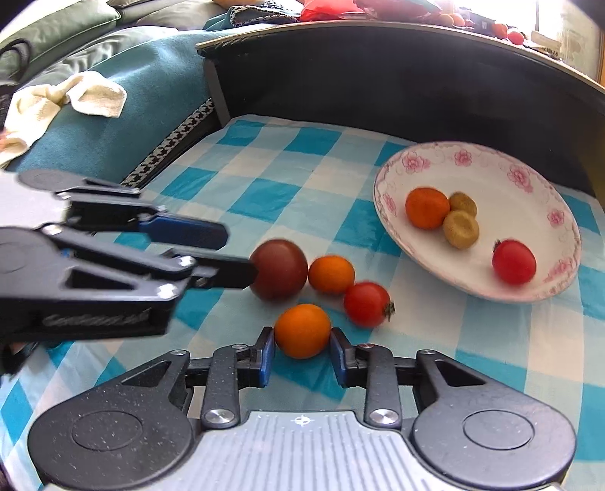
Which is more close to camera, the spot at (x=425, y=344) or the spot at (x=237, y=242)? Looks like the spot at (x=425, y=344).
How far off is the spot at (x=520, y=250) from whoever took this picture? I'd say 14.3 cm.
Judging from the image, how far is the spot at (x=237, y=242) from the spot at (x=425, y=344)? My estimate is 16.9 cm.
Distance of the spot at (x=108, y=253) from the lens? 8.8 cm from the camera.
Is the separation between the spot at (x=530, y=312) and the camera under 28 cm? Yes
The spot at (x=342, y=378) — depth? It's about 9.6 cm away.
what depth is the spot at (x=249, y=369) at It's about 9.1 cm away.
